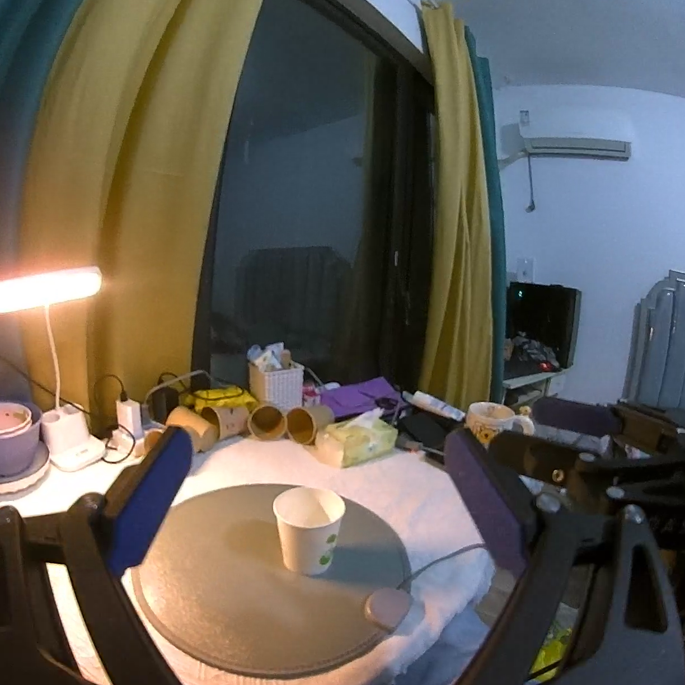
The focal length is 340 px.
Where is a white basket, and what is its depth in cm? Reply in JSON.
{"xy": [276, 387], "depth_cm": 72.1}
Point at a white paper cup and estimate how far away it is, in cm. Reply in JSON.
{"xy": [310, 516], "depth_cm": 34.4}
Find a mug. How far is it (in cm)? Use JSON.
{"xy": [487, 417], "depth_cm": 57.6}
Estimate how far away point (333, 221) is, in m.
1.102
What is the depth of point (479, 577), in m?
0.287
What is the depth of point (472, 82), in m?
1.135
